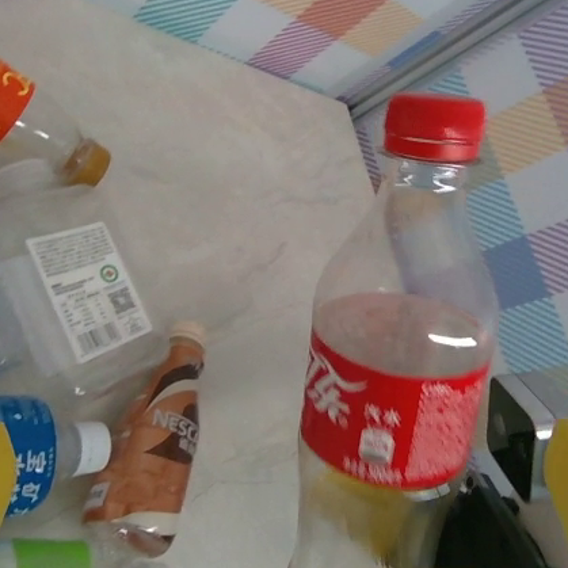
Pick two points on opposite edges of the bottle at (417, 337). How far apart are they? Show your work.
Real size ≈ 6.0 cm
Opposite edges: (314, 327), (494, 346)
Size in the image = √((494 - 314)² + (346 - 327)²) = 181 px
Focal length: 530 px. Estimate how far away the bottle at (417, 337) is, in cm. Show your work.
Depth = focal length × real size / size in the image = 530 × 6.0 / 181 = 17.6 cm
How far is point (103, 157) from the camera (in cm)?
40.6
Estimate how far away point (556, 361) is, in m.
0.695
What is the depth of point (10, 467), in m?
0.094
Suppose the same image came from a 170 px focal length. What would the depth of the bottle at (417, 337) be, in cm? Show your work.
Depth = focal length × real size / size in the image = 170 × 6.0 / 181 = 5.6 cm
